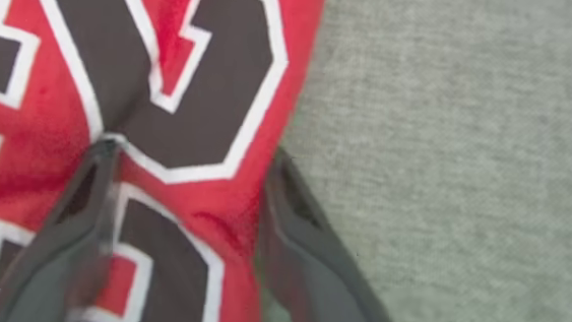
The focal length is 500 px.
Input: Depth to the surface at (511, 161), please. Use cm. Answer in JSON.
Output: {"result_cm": 10.7}
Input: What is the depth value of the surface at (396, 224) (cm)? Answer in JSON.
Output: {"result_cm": 10.2}
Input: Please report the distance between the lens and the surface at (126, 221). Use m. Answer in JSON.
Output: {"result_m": 0.090}
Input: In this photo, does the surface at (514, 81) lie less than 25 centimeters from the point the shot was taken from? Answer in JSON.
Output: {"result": true}
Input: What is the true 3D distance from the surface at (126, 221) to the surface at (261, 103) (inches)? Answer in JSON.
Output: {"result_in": 1.3}
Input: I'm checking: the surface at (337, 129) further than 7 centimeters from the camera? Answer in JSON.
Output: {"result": true}
